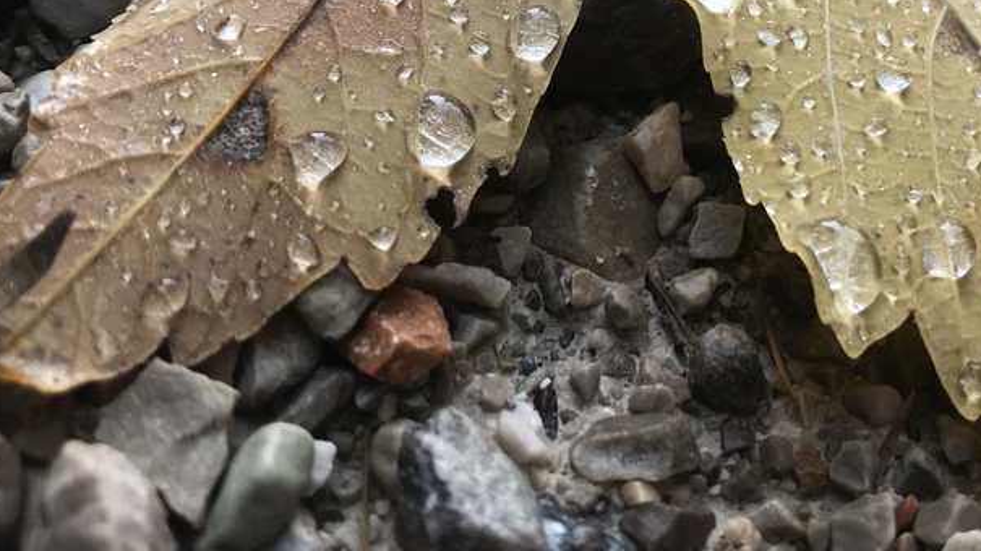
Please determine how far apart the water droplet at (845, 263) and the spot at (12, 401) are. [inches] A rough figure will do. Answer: 3
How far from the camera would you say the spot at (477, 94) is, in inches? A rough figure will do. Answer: 7
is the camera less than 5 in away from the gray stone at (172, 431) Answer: no
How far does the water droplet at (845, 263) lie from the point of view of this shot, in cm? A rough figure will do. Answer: 18
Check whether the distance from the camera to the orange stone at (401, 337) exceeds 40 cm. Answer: no
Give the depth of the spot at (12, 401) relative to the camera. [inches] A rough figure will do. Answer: 6
